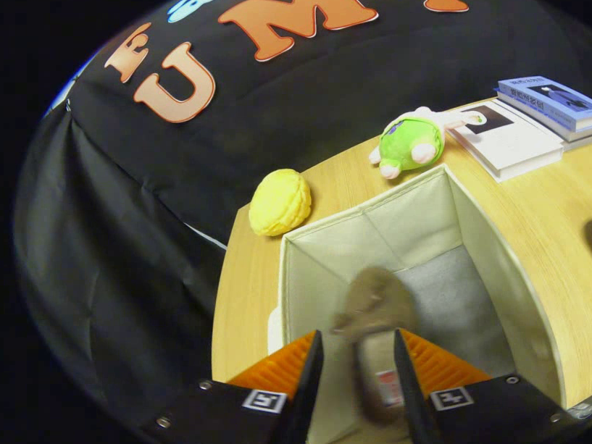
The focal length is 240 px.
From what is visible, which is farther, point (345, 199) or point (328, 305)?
point (345, 199)

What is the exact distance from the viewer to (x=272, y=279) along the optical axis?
0.49 m

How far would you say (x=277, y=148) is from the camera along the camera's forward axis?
744 mm

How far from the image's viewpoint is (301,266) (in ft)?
0.82

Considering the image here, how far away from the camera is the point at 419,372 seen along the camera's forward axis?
73 mm

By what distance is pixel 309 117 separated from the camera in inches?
25.56

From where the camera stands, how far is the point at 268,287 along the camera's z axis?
486mm

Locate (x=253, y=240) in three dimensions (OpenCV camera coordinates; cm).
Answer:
(-12.1, 5.8, 65.5)

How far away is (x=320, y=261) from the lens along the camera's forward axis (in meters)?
0.28

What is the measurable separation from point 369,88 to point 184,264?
946mm

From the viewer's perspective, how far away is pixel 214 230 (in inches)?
42.70

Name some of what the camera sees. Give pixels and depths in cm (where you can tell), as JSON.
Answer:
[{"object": "counter", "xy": [561, 256], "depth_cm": 15.0}, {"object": "blurred brown shoe", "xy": [374, 308]}]

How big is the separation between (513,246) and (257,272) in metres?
0.51

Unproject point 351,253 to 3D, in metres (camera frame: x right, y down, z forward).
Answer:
(0.065, 0.043, 0.273)

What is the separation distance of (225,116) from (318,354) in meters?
0.76

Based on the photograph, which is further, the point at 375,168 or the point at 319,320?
the point at 375,168

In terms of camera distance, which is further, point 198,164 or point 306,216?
point 198,164

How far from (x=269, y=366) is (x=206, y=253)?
95.3 centimetres
